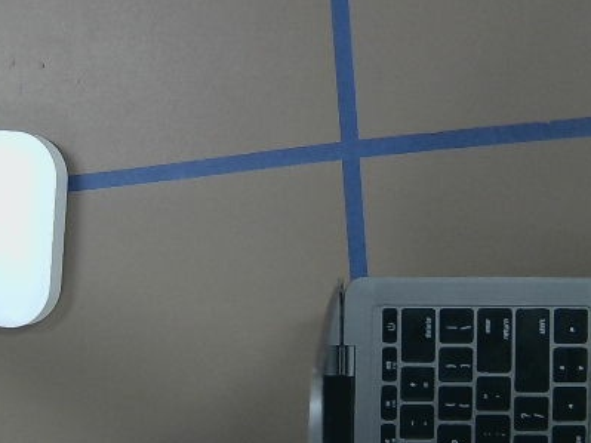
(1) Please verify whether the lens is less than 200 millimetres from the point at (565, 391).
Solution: No.
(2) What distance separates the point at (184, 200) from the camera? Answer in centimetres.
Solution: Roughly 40.0 centimetres.
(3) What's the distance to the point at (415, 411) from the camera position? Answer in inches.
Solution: Roughly 14.2 inches.
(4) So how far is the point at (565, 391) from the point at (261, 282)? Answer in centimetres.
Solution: Roughly 16.9 centimetres.
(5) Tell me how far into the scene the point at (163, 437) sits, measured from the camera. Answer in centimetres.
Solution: Roughly 40.0 centimetres.
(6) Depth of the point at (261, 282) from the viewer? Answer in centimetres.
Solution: Roughly 39.0 centimetres.
